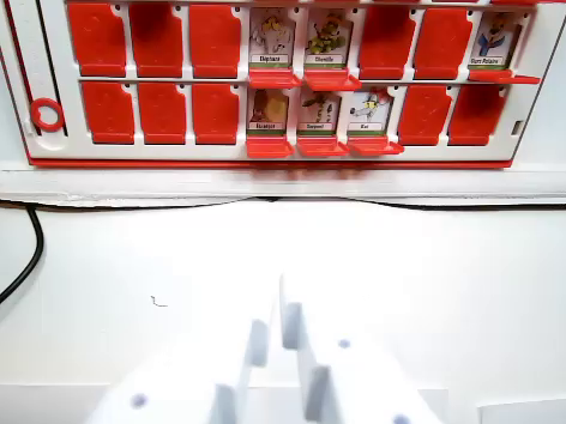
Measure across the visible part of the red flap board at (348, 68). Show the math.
Actual size ~ 30.6 cm
Endpoints: (2, 68), (547, 68)
Apparent size = 547 - 2 = 545 px
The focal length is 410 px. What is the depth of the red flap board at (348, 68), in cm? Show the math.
Depth = focal length * actual size / apparent size = 410 * 30.6 / 545 = 23.0 cm
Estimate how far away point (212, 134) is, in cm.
25.5
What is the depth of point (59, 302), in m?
0.261
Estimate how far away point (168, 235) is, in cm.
27.3
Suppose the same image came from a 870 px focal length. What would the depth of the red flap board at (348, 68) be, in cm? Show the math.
Depth = focal length * actual size / apparent size = 870 * 30.6 / 545 = 48.8 cm
